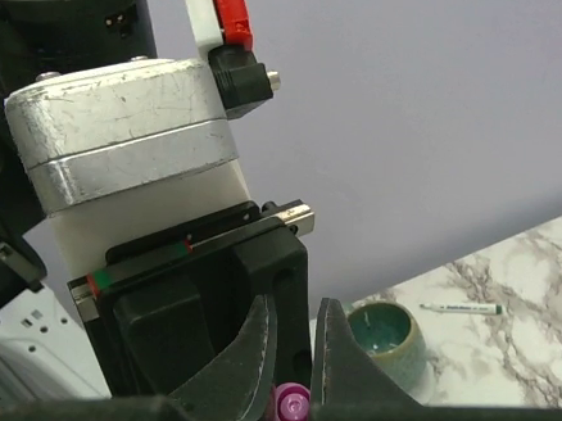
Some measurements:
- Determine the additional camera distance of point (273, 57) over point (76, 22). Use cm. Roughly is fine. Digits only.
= 43
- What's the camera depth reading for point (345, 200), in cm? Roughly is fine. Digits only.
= 72
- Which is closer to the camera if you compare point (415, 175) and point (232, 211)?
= point (232, 211)
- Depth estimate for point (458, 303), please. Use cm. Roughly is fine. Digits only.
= 65
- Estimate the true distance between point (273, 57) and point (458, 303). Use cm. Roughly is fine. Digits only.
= 39
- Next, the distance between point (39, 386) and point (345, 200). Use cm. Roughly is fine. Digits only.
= 45
